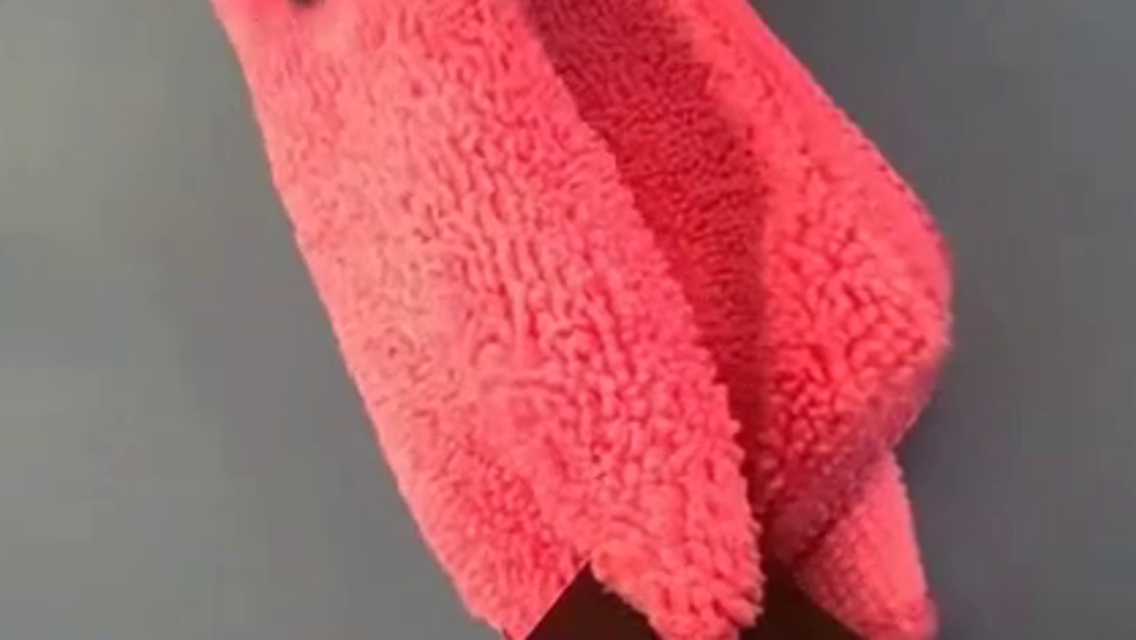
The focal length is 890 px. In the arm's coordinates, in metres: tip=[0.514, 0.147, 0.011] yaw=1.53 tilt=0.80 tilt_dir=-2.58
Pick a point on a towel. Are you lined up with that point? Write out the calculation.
Towel: at (573, 314)
Where the gripper would land if it went straight down: (662, 575)
Offset right in the picture ≈ 0.000 m
Offset up in the picture ≈ 0.026 m
Picture right, in the arm's axes = (cos(yaw), sin(yaw)) = (cos(1.53), sin(1.53)) = (0.041, 0.999)
Picture up, in the arm's axes = (-sin(yaw), cos(yaw)) = (-0.999, 0.041)
Move = offset right · picture right + offset up · picture up = 0.000 · (0.041, 0.999) + 0.026 · (-0.999, 0.041) = (-0.026, 0.001) m
Target = tip + move = (0.514, 0.147) + (-0.026, 0.001) = (0.488, 0.148) m
Distance to move = √((-0.026)² + 0.001²) = 0.026 m
Lined up (within 0.02 m)? 0.026 ≥ 0.02, so no
